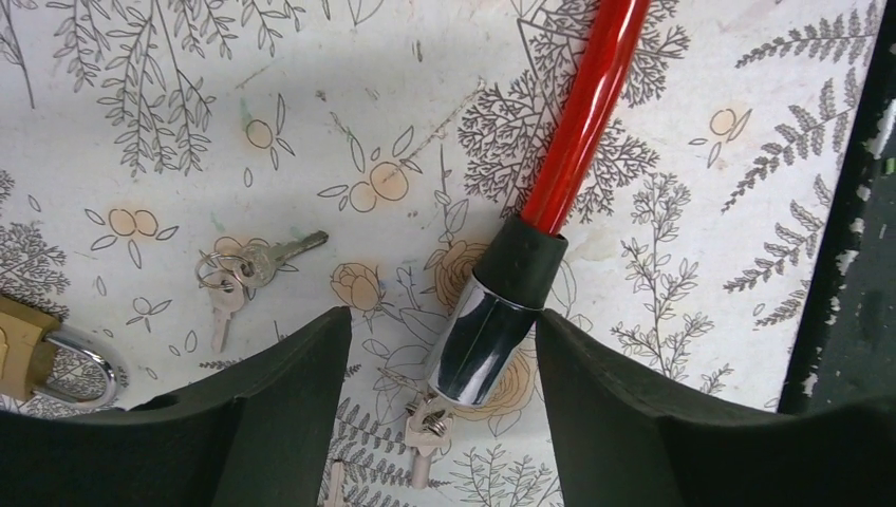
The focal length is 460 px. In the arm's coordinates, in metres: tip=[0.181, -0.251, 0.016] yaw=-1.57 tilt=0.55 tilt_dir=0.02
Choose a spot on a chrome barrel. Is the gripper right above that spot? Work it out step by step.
Chrome barrel: pixel (486, 338)
Spot straight below the gripper: (443, 315)
Offset right in the picture ≈ 0.014 m
Offset up in the picture ≈ -0.003 m
Picture right, in the arm's axes = (cos(yaw), sin(yaw)) = (cos(-1.57), sin(-1.57)) = (0.001, -1.000)
Picture up, in the arm's axes = (-sin(yaw), cos(yaw)) = (1.000, 0.001)
Move = offset right · picture right + offset up · picture up = 0.014 · (0.001, -1.000) + (-0.003) · (1.000, 0.001) = (-0.003, -0.014) m
Goal = tip + move = (0.181, -0.251) + (-0.003, -0.014) = (0.178, -0.265) m
Distance to move = √((-0.003)² + (-0.014)²) = 0.014 m
Lined up (within 0.02 m)? 0.014 < 0.02, so yes
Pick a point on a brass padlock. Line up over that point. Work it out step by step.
Brass padlock: pixel (48, 353)
Spot straight below the gripper: (443, 315)
Offset right in the picture ≈ -0.146 m
Offset up in the picture ≈ -0.022 m
Picture right, in the arm's axes = (cos(yaw), sin(yaw)) = (cos(-1.57), sin(-1.57)) = (0.001, -1.000)
Picture up, in the arm's axes = (-sin(yaw), cos(yaw)) = (1.000, 0.001)
Move = offset right · picture right + offset up · picture up = -0.146 · (0.001, -1.000) + (-0.022) · (1.000, 0.001) = (-0.022, 0.146) m
Goal = tip + move = (0.181, -0.251) + (-0.022, 0.146) = (0.159, -0.105) m
Distance to move = √((-0.022)² + 0.146²) = 0.148 m
Lined up before moving (within 0.02 m)? 0.148 ≥ 0.02, so no
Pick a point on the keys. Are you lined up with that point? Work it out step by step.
Keys: pixel (244, 268)
Spot straight below the gripper: (443, 315)
Offset right in the picture ≈ -0.068 m
Offset up in the picture ≈ 0.012 m
Picture right, in the arm's axes = (cos(yaw), sin(yaw)) = (cos(-1.57), sin(-1.57)) = (0.001, -1.000)
Picture up, in the arm's axes = (-sin(yaw), cos(yaw)) = (1.000, 0.001)
Move = offset right · picture right + offset up · picture up = -0.068 · (0.001, -1.000) + 0.012 · (1.000, 0.001) = (0.012, 0.068) m
Goal = tip + move = (0.181, -0.251) + (0.012, 0.068) = (0.193, -0.183) m
Distance to move = √(0.012² + 0.068²) = 0.069 m
Lined up (within 0.02 m)? 0.069 ≥ 0.02, so no
